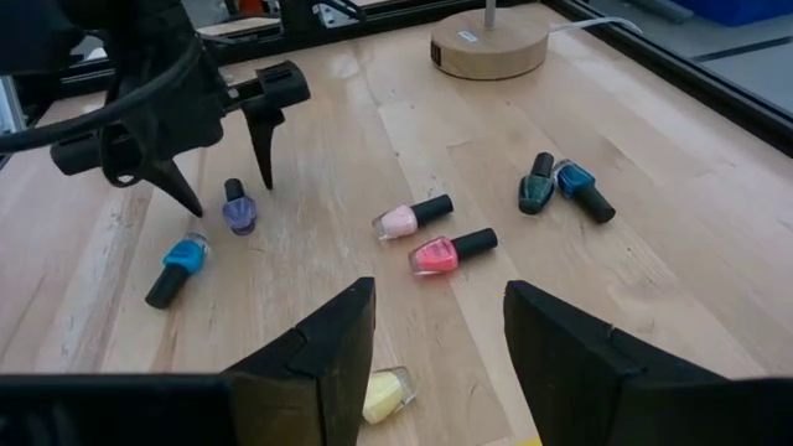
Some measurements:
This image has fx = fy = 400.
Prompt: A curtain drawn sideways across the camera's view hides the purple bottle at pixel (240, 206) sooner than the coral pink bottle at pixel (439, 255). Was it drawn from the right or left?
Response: Left.

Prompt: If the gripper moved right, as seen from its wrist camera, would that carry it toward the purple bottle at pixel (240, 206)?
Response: No.

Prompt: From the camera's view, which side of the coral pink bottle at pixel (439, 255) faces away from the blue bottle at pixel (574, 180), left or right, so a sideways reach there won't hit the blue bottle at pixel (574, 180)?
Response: Left.

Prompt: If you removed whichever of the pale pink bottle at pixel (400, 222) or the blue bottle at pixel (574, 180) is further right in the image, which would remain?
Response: The pale pink bottle.

